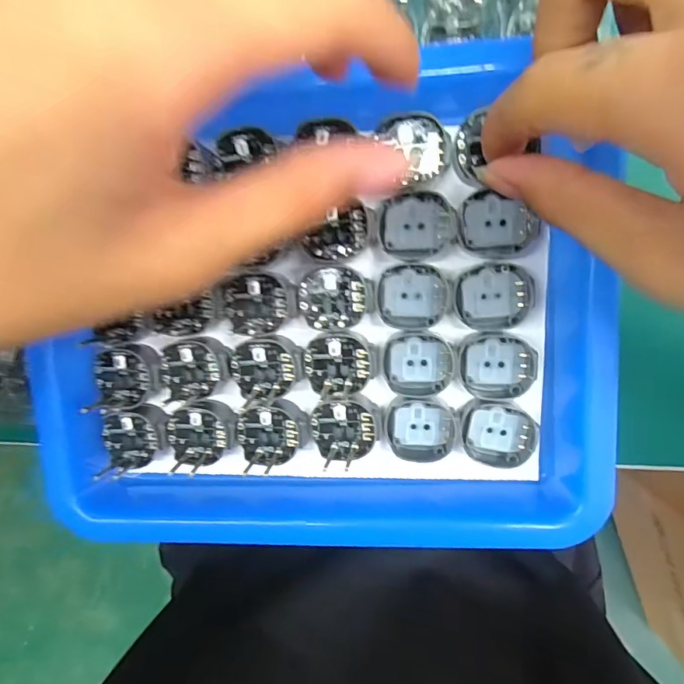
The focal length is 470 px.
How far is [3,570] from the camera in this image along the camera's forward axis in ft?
3.23

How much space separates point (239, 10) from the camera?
0.07 meters

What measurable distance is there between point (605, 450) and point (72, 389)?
0.20 meters

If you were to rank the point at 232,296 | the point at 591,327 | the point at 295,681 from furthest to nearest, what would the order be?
the point at 295,681, the point at 232,296, the point at 591,327

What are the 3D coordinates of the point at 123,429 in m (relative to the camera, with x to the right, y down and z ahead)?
(-0.091, 0.036, 0.193)

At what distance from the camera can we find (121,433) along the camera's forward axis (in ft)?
0.63

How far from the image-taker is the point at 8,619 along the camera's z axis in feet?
3.46

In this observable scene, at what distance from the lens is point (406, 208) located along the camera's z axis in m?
0.17

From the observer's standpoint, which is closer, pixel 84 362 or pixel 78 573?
pixel 84 362

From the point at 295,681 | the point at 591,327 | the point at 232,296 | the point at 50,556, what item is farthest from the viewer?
the point at 50,556

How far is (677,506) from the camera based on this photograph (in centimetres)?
70.0

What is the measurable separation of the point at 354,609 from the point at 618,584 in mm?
910

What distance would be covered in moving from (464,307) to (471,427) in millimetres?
47

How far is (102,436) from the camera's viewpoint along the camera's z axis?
0.20m

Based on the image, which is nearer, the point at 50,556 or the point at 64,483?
the point at 64,483

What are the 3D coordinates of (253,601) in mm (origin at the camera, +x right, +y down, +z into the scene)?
(-45, 133, 238)

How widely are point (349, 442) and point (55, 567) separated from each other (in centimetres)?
115.4

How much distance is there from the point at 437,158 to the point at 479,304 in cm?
5.5

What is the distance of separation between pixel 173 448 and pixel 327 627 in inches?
4.85

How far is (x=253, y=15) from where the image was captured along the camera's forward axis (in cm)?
7.5

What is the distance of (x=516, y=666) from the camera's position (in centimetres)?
20.8

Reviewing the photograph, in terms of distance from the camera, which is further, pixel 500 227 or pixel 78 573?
pixel 78 573

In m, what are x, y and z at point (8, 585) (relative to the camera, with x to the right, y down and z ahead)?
(-0.724, 0.529, 1.009)
